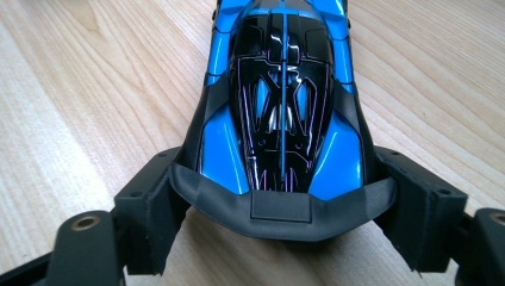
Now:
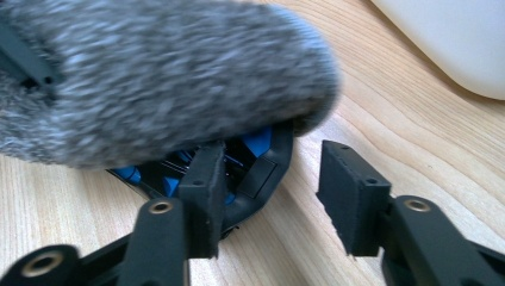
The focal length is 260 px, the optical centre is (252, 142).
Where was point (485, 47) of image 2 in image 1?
out of view
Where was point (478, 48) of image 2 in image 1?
out of view
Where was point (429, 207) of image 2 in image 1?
on the gripper
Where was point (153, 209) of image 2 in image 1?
on the gripper
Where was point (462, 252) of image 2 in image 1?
on the gripper
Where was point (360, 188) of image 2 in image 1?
on the gripper
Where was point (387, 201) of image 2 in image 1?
on the gripper
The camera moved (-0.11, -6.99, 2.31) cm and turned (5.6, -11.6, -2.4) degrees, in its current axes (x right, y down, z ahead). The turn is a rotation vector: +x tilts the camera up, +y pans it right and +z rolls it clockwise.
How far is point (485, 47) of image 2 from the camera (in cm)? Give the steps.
Same point in image 1: out of view, so can't triangulate
Estimated depth ≈ 12.7 cm
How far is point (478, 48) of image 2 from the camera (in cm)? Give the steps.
Same point in image 1: out of view, so can't triangulate
Estimated depth ≈ 13.0 cm
